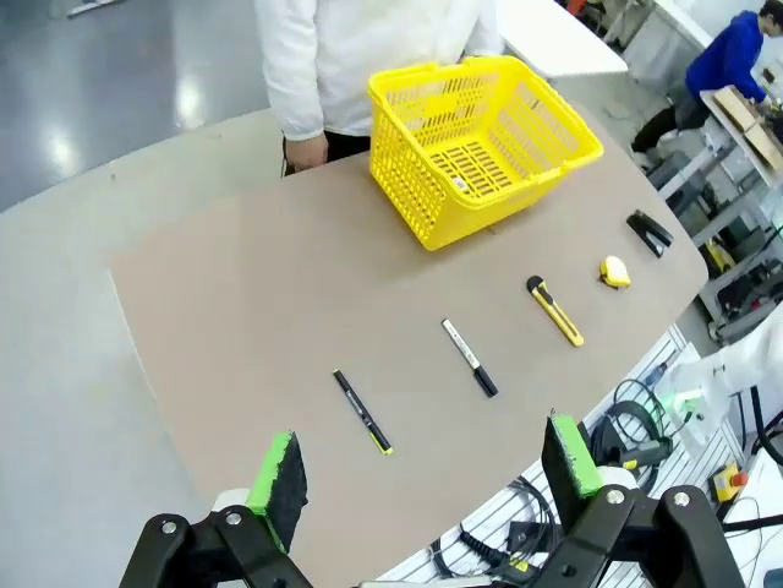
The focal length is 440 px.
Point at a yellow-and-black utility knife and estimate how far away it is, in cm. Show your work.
Location: (536, 287)
Edges: (531, 278), (578, 346)
Span in pixels = sqrt((578 - 531)^2 + (346 - 278)^2) = 83 px
True span ≈ 14.3 cm
Depth = focal length * true span / span in pixels = 440 * 14.3 / 83 = 75.8 cm
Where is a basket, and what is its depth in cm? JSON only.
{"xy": [477, 137], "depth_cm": 85.7}
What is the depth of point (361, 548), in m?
0.510
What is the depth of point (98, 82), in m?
1.810
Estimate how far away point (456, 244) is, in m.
0.743
